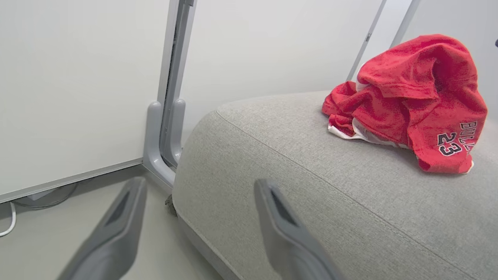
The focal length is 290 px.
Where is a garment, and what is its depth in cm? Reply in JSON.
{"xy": [414, 107], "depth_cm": 37.9}
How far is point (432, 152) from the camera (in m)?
0.381
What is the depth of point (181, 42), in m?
0.687
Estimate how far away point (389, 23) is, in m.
1.178
